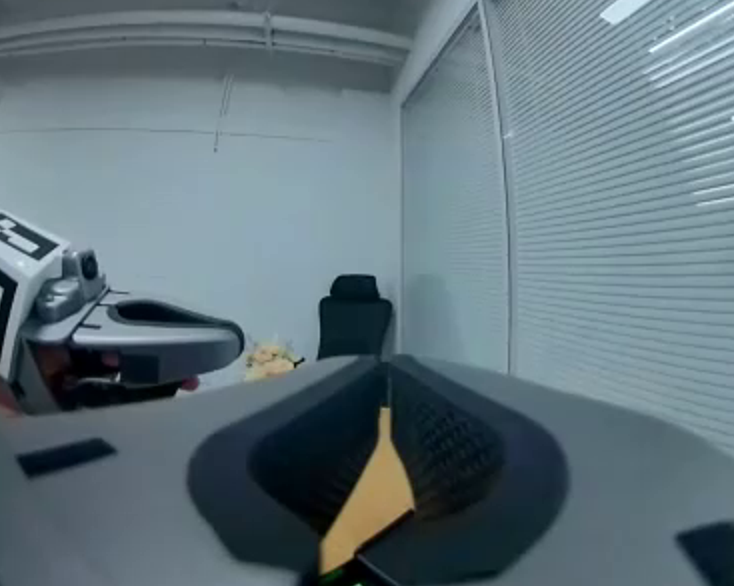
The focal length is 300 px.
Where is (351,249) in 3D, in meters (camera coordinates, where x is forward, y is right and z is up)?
(2.179, -0.117, 0.313)

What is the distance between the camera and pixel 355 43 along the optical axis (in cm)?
160.0

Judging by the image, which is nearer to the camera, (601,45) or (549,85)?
(601,45)

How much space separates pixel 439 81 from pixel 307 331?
184.7 cm

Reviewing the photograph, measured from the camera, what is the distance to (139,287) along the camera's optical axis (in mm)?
1922

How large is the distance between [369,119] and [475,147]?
1311 mm

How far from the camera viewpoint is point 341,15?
168.7 centimetres

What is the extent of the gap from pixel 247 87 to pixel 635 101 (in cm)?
240.2

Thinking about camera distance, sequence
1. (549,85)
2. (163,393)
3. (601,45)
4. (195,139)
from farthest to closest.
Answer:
(195,139), (549,85), (601,45), (163,393)

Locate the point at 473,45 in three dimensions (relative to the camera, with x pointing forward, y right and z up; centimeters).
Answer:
(97.8, 47.3, 105.9)

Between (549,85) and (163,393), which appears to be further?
(549,85)

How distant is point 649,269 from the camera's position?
0.51 metres

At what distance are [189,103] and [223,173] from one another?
2.122 feet

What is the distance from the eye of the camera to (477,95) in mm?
1021

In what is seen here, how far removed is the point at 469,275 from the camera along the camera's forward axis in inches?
49.18

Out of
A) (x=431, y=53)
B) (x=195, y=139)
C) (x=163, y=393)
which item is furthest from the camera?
(x=195, y=139)

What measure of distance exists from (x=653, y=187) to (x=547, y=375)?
59.7cm

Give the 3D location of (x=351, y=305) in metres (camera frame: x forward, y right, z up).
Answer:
(2.134, -0.110, -0.086)

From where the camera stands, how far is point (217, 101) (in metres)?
1.83

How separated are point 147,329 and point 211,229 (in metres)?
2.08

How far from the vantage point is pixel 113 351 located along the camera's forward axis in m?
0.16

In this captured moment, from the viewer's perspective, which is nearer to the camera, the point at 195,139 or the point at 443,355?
the point at 443,355

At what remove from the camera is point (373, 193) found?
7.064 ft
